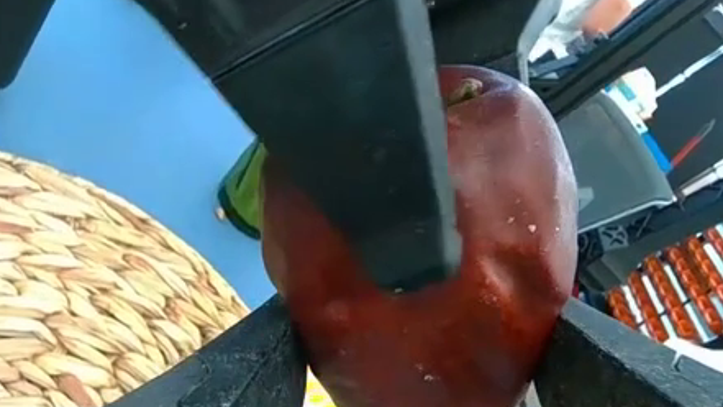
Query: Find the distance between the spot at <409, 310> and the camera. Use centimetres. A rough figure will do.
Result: Around 8 centimetres
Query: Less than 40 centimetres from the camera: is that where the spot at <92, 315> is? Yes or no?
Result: Yes
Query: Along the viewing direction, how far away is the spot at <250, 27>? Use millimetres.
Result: Around 67 millimetres
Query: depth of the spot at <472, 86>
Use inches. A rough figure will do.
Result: Around 3 inches
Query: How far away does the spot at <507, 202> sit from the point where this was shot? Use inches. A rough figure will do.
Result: Around 3 inches
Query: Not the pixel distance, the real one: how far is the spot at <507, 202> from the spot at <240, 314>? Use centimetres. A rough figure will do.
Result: Around 31 centimetres
